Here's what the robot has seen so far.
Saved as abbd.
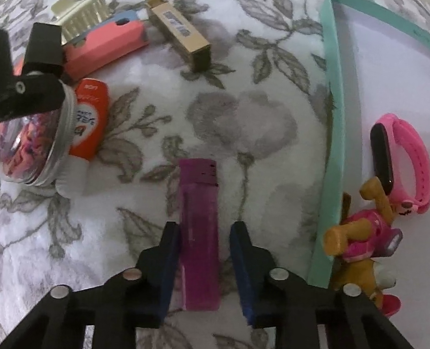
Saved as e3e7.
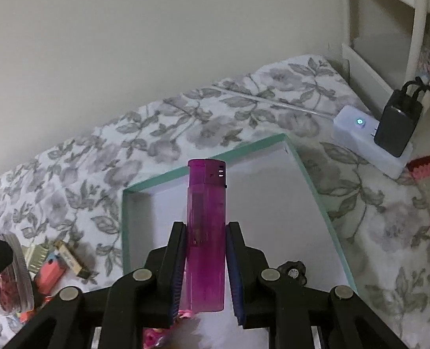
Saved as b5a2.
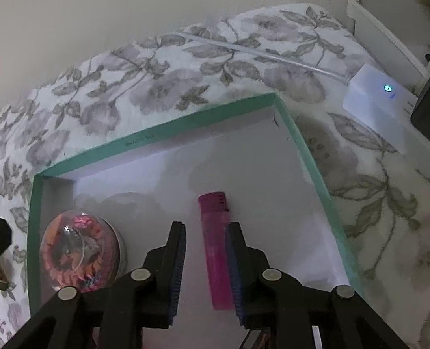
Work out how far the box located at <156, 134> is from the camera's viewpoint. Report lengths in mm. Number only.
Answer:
186
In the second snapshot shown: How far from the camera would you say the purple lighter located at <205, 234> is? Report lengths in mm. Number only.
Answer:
113
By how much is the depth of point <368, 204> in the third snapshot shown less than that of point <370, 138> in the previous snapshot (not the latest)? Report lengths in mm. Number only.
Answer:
100
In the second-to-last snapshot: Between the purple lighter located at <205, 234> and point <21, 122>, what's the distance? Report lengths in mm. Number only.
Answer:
587
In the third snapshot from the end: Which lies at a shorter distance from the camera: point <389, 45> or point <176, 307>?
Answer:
point <176, 307>
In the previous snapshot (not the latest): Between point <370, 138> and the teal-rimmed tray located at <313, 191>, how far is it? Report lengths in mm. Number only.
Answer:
108
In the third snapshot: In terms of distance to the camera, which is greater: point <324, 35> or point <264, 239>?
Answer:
point <324, 35>
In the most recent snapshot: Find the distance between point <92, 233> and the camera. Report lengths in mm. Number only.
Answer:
155
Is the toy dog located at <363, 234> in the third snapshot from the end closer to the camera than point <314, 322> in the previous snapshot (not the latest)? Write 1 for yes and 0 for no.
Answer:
0
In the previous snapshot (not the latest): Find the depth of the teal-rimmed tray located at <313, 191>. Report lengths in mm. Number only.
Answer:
247
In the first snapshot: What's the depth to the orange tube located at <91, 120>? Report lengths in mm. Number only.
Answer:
127
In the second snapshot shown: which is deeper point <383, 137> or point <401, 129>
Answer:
point <383, 137>
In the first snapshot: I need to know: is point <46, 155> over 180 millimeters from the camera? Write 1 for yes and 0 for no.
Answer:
0
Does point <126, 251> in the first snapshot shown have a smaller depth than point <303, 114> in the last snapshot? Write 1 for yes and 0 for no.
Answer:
1
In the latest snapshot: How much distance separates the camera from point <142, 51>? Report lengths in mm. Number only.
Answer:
282
